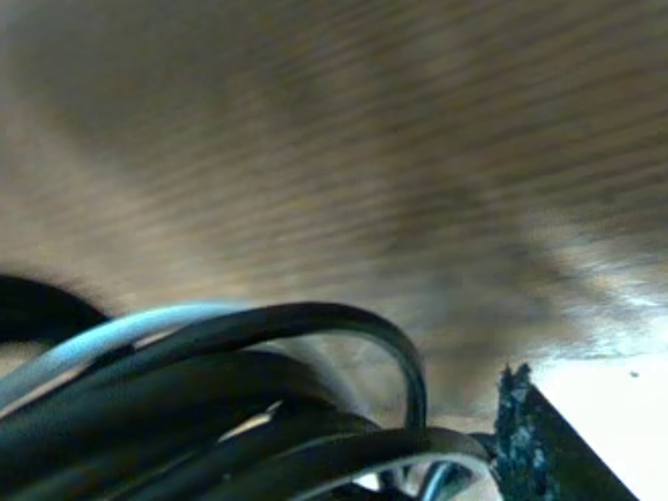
Going straight from the surface at (x=662, y=41) to the surface at (x=487, y=373) covers 9 cm.
The z-distance from the camera to the surface at (x=662, y=41) is 14 cm.
The surface at (x=282, y=149) and the surface at (x=658, y=369) sit about 12 cm from each other.
Taking depth into account, the surface at (x=341, y=5) and the surface at (x=611, y=25) are 7 cm apart.
